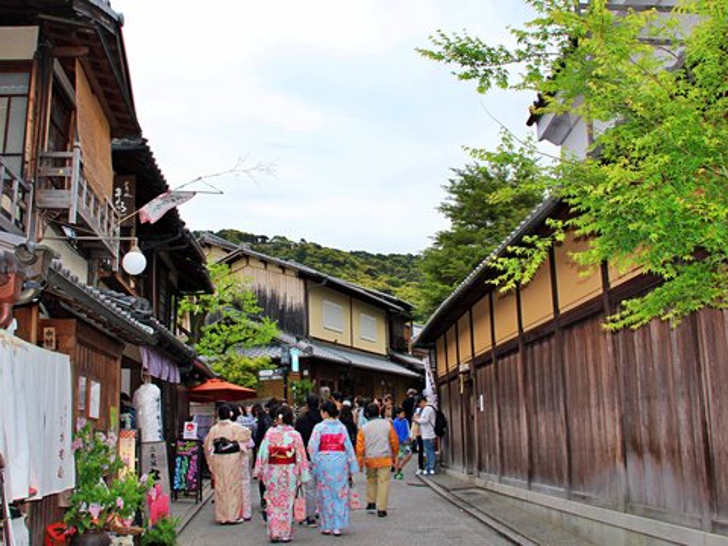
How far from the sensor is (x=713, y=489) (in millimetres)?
8322

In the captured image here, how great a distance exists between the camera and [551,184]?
668 centimetres

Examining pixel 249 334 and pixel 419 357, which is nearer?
pixel 249 334

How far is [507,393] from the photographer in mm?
17483

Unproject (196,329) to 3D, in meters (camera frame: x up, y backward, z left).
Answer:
(-2.20, -30.48, 6.49)

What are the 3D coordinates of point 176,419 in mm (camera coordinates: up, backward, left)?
(-4276, -22984, 5472)

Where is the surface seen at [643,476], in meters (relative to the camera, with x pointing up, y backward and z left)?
(-2.56, -10.15, -3.51)

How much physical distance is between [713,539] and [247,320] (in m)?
25.4

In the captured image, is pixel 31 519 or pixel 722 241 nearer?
pixel 722 241

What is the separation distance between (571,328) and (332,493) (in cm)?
468

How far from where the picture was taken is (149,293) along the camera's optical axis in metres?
20.6

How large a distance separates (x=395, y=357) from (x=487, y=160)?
39.2 m

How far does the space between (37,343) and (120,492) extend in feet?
6.39

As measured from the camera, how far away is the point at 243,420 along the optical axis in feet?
68.2

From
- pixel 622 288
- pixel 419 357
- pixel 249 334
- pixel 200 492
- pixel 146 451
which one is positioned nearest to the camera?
pixel 622 288

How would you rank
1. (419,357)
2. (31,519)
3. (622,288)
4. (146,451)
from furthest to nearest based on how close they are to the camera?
(419,357) > (146,451) > (622,288) > (31,519)

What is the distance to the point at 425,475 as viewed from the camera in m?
23.4

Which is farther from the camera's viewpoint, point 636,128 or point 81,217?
point 81,217

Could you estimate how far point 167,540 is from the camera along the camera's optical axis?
996cm

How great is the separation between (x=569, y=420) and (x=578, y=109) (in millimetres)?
7570

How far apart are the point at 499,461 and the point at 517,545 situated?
22.2 feet

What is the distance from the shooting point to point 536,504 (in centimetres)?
1449

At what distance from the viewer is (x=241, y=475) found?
14369mm
